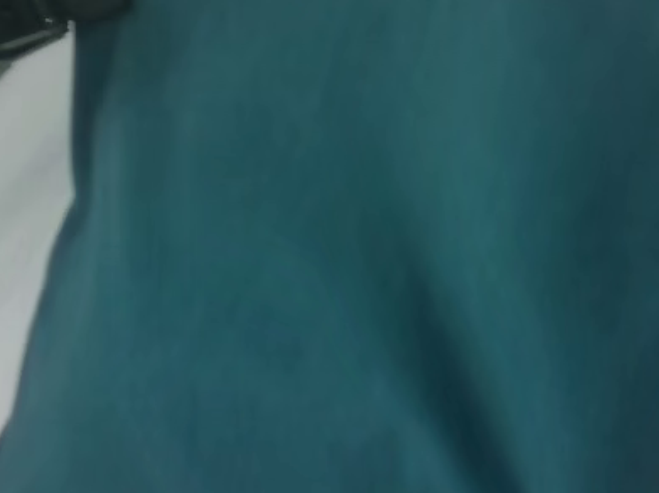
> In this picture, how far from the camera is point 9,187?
Relative to the camera, point 9,187 sits at a depth of 556 mm.
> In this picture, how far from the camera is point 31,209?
Relative to the camera, point 31,209 sits at a depth of 524 mm.
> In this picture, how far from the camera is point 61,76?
Relative to the camera, point 61,76 sits at a depth of 601 mm.
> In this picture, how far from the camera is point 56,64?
Relative to the camera, point 56,64 sits at a depth of 614 mm.
